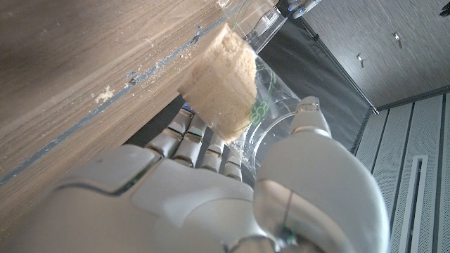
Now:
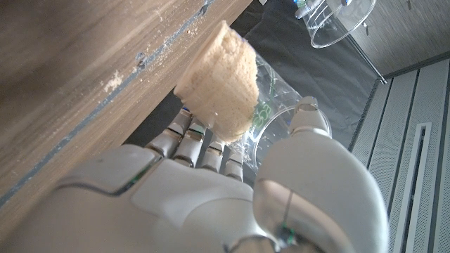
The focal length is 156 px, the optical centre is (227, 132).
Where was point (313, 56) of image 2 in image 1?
[307, 84]
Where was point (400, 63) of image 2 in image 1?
[395, 96]
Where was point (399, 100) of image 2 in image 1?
[395, 130]
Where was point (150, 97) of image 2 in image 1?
[144, 110]
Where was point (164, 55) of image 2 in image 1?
[156, 75]
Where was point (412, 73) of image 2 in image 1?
[407, 105]
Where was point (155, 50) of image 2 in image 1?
[147, 70]
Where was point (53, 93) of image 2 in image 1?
[45, 101]
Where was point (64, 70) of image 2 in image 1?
[57, 83]
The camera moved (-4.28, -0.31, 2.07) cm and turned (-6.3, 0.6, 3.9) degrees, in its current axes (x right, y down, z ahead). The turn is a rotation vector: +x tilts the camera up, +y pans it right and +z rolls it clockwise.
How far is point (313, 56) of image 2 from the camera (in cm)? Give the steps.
In image 1: (307, 84)
Lens distortion: small, but non-square pixels can throw off triangulation
Depth ≈ 82.3 cm
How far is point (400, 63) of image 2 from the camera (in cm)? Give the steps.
In image 1: (395, 96)
Lens distortion: small, but non-square pixels can throw off triangulation
Depth ≈ 171.2 cm
